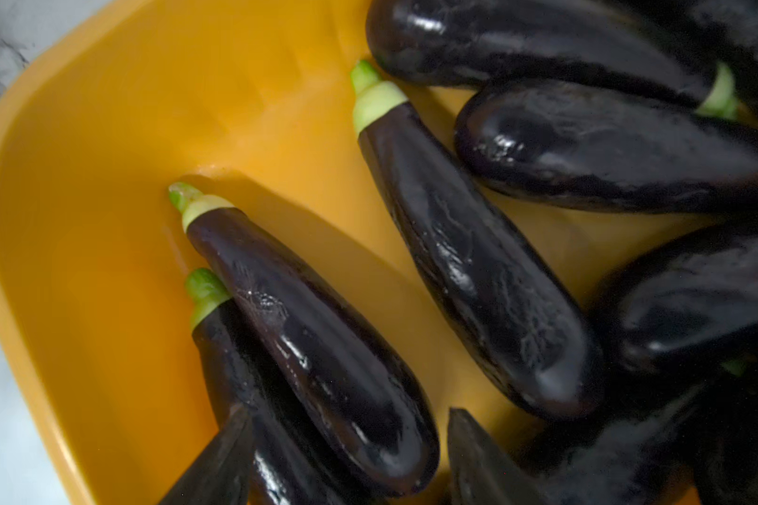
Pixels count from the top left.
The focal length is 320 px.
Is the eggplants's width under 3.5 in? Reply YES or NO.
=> YES
